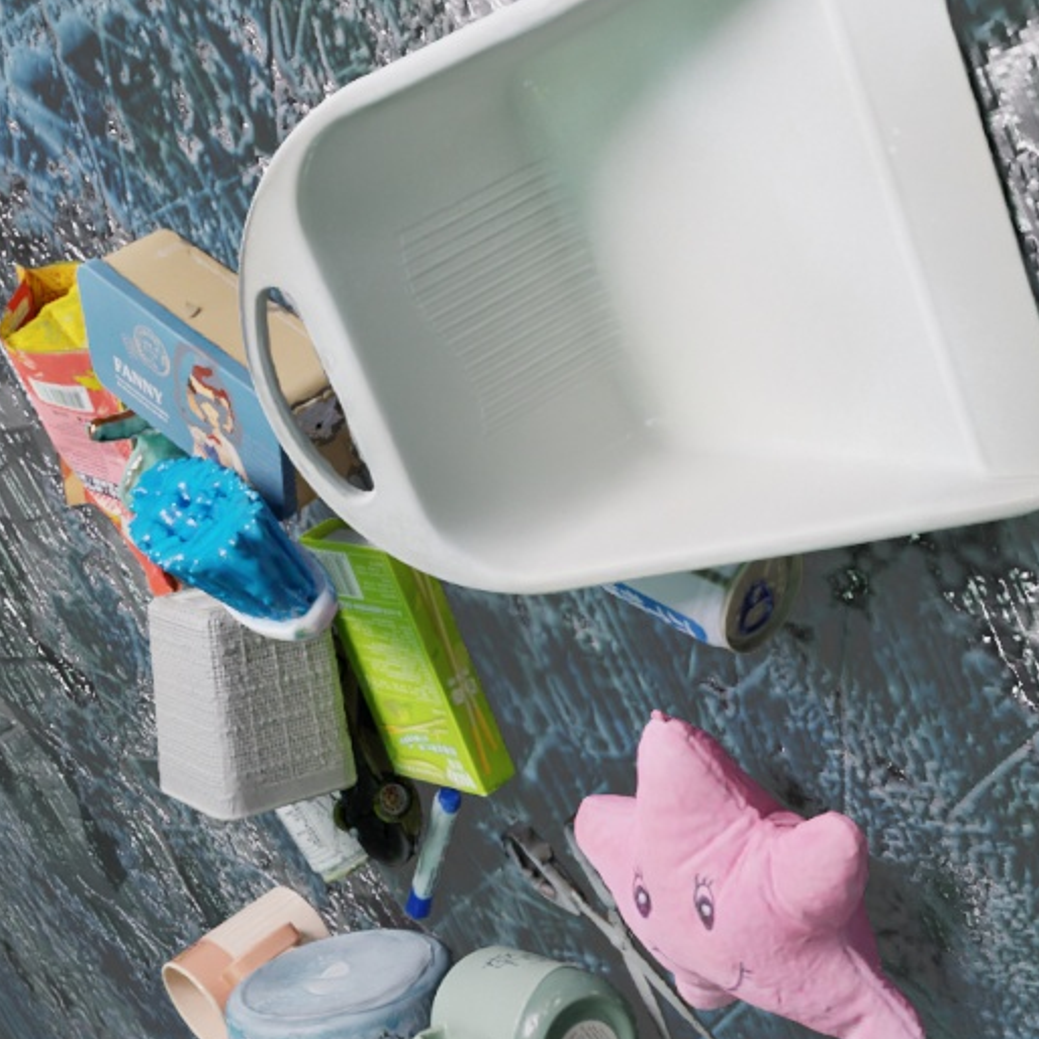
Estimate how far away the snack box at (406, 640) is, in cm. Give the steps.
Edge pixels: (352, 529), (460, 792)
Physical span parallel to the image plane ≈ 15.5 cm
Span in pixels = sqrt((460 - 352)^2 + (792 - 529)^2) = 284 px
Focal length ≈ 1850 px
Distance from the camera = focal length * physical span / span in pixels = 1850 * 15.5 / 284 = 101.0 cm
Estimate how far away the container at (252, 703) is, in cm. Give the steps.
Edge pixels: (213, 599), (213, 818)
Physical span parallel to the image plane ≈ 12.3 cm
Span in pixels = 818 - 599 = 219 px
Distance from the camera = focal length * physical span / span in pixels = 1850 * 12.3 / 219 = 103.9 cm
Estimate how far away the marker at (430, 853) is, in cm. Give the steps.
Edge pixels: (450, 789), (411, 919)
Physical span parallel to the image plane ≈ 8.3 cm
Span in pixels = sqrt((450 - 411)^2 + (919 - 789)^2) = 136 px
Distance from the camera = focal length * physical span / span in pixels = 1850 * 8.3 / 136 = 112.9 cm
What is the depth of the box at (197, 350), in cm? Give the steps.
Edge pixels: (78, 268), (352, 465)
Physical span parallel to the image plane ≈ 17.7 cm
Span in pixels = sqrt((352 - 78)^2 + (465 - 268)^2) = 337 px
Distance from the camera = focal length * physical span / span in pixels = 1850 * 17.7 / 337 = 97.2 cm
